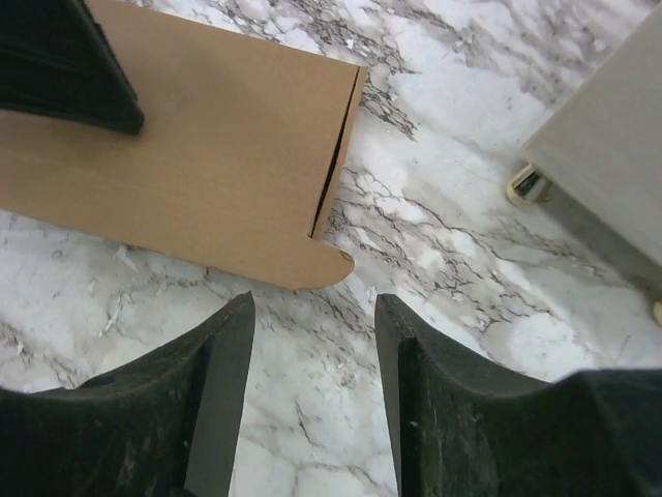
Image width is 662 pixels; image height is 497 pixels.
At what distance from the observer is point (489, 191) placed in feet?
0.94

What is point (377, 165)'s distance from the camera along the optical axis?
28.4cm

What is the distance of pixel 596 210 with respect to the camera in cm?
21.2

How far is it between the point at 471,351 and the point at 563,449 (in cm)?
5.4

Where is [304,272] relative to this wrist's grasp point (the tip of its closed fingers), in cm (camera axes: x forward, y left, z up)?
(7.3, 0.9, 0.6)

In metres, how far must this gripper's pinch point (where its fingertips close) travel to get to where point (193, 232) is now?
0.10

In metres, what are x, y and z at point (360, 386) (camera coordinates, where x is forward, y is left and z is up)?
(0.244, -0.016, -0.082)

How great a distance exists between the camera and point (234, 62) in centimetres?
25.3

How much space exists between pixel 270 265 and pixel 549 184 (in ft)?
0.62

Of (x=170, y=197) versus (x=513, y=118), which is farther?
(x=513, y=118)

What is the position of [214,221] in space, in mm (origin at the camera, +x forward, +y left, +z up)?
(221, 64, 16)

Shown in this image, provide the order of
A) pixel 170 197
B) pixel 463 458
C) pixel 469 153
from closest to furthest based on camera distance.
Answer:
pixel 463 458
pixel 170 197
pixel 469 153

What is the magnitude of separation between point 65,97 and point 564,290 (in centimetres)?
30.5

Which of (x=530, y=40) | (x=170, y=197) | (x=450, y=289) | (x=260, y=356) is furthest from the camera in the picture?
(x=530, y=40)

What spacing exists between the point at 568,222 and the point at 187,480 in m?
0.29

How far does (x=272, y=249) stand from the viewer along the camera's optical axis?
22.3 cm

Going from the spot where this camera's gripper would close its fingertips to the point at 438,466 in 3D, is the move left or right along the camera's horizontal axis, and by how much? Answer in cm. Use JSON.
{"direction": "right", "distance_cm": 2.5}

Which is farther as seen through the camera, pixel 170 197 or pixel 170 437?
pixel 170 197

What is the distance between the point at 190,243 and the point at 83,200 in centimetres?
6.0

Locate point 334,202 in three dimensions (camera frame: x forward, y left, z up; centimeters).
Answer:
(27.4, -0.1, 3.2)

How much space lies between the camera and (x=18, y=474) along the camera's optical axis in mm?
41

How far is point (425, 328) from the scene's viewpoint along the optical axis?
106mm

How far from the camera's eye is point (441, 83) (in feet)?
1.00

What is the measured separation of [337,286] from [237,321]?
0.468 feet

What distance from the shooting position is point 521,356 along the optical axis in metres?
0.26

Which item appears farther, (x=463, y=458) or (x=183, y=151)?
(x=183, y=151)

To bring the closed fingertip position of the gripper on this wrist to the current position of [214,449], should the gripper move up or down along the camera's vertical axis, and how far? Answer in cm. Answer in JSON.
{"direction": "down", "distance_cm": 2.9}
